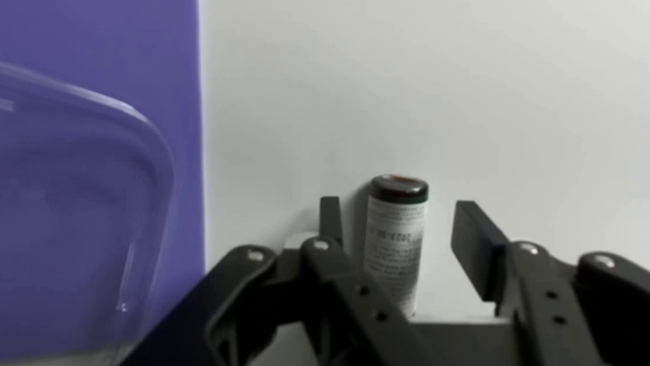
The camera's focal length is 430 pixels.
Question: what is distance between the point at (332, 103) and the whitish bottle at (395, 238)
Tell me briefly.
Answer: About 6.0 cm.

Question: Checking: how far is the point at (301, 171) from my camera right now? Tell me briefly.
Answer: Somewhere near 17.7 cm.

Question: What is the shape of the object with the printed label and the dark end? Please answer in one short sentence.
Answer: The object is cylindrical.

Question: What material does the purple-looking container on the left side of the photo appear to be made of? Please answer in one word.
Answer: Plastic

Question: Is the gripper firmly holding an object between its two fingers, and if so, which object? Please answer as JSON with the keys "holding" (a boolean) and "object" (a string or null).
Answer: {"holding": false, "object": null}

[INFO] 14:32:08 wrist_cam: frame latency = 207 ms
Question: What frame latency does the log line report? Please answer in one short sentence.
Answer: The reported frame latency is 207 ms.

